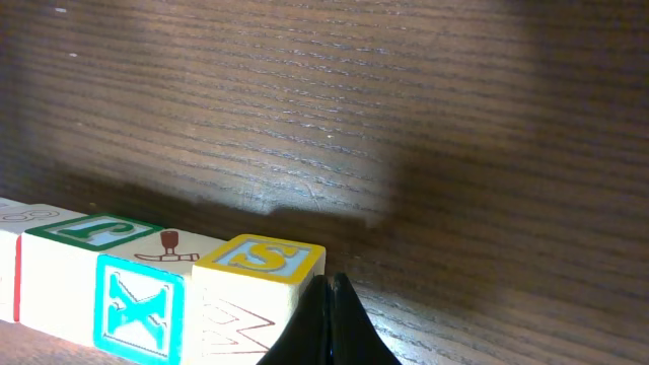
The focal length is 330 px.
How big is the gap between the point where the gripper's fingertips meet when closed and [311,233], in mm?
22

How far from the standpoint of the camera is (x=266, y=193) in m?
0.11

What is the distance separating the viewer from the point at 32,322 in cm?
10.1

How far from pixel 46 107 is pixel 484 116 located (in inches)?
6.34

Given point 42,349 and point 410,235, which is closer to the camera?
point 410,235

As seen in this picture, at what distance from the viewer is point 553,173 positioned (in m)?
0.09

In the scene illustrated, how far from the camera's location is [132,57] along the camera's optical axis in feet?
0.39

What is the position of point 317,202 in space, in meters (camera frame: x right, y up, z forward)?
(-0.001, -0.007, 0.107)

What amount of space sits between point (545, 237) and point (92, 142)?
15.9 cm

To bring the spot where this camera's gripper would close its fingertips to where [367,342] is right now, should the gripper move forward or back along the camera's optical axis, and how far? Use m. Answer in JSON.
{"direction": "back", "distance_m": 0.034}

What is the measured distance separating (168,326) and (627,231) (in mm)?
126

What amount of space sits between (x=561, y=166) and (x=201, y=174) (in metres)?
0.11

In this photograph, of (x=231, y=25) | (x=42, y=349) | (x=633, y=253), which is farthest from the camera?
(x=42, y=349)

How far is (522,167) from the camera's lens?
9.2cm

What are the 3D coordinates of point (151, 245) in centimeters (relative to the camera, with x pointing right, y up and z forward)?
(-5.3, -2.0, 10.2)

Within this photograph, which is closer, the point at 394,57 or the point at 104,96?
the point at 394,57

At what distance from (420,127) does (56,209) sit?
0.14 metres

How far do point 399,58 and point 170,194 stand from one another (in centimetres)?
9.1

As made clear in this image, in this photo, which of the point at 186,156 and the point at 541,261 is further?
the point at 186,156

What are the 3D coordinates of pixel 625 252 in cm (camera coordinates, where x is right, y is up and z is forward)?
(8.2, -2.0, 8.8)

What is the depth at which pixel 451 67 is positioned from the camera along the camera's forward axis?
95mm

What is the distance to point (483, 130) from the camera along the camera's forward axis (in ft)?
0.31

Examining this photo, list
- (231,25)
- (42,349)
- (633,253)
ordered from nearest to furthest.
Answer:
(633,253)
(231,25)
(42,349)

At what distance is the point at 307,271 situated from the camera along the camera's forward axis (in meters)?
0.09

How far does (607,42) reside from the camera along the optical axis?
0.09 m

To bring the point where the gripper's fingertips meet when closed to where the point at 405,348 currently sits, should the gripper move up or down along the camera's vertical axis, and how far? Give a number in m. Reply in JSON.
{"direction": "down", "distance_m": 0.019}

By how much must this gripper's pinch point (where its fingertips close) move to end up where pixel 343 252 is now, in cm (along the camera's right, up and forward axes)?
(0.7, 1.2, 1.2)
